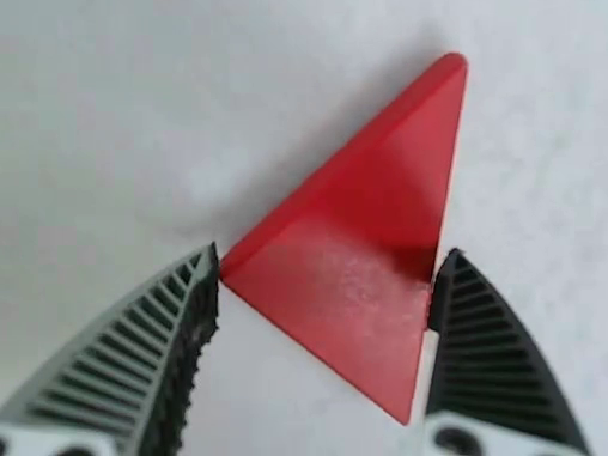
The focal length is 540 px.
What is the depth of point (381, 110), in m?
0.11
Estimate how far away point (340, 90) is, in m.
0.11
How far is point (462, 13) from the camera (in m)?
0.10
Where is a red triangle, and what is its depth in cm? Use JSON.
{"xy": [335, 265], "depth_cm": 12.0}
